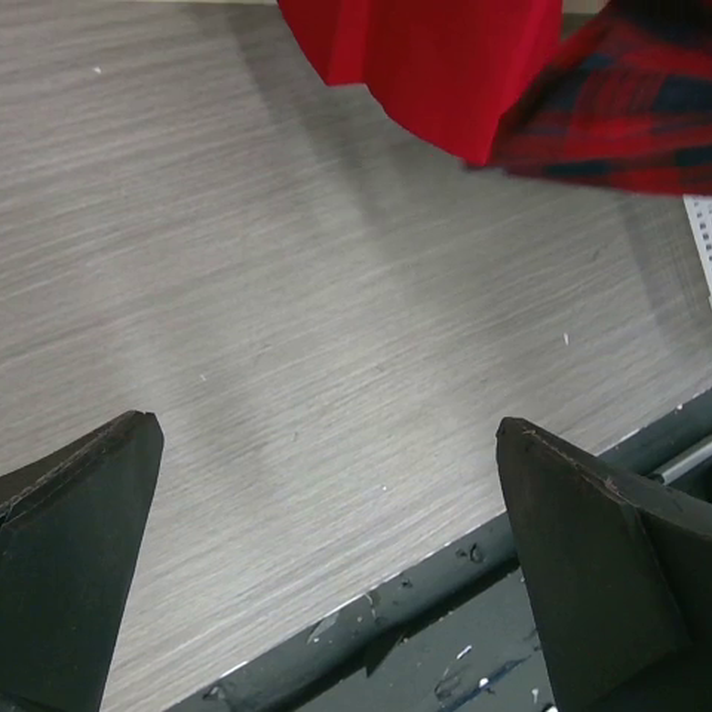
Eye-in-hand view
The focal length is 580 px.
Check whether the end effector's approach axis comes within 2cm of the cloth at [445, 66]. No.
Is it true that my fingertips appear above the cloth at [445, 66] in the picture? No.
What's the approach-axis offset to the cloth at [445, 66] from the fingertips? That'd be 180mm.
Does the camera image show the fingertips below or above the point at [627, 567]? The fingertips appear above the point at [627, 567] in the camera image.
